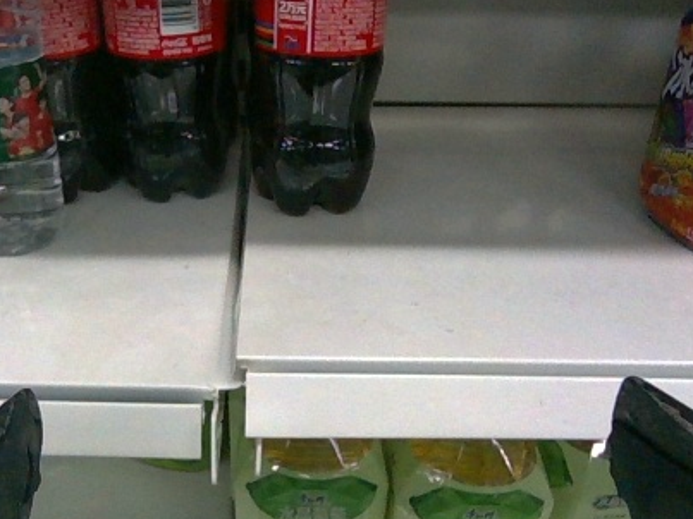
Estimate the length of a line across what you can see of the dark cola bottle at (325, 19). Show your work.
True size: about 7.5 cm
Opposite edges: (253, 18), (384, 20)
Apparent size = sqrt((384 - 253)^2 + (20 - 18)^2) = 131 px
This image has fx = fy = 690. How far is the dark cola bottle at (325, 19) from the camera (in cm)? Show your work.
Depth = focal length * true size / apparent size = 690 * 7.5 / 131 = 39.5 cm
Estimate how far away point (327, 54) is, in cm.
38.9
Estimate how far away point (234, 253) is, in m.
0.430
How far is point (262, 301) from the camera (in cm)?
35.8
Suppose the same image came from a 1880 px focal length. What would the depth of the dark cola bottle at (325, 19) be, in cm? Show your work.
Depth = focal length * true size / apparent size = 1880 * 7.5 / 131 = 107.6 cm
